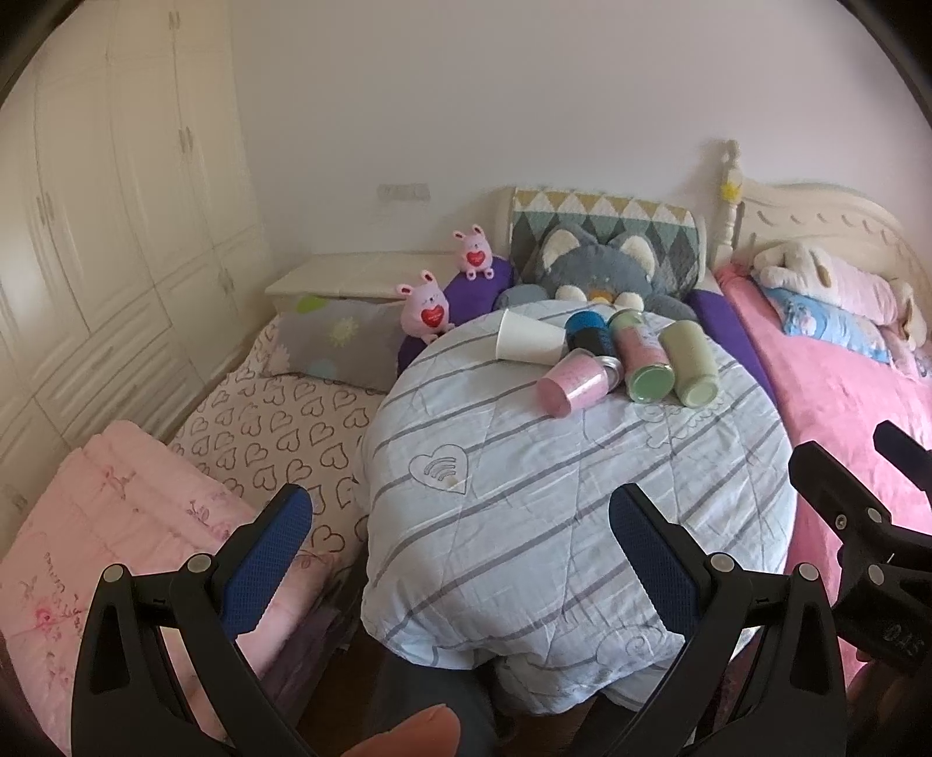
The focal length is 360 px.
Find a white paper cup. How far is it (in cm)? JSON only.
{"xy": [528, 338], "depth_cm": 46.6}
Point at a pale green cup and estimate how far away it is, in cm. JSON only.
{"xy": [690, 361], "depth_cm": 38.8}
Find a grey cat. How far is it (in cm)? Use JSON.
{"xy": [593, 273], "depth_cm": 98.6}
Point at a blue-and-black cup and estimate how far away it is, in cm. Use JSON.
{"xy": [588, 331], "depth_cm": 44.9}
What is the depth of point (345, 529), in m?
0.774
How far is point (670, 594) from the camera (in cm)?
6.6
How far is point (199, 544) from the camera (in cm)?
50.2
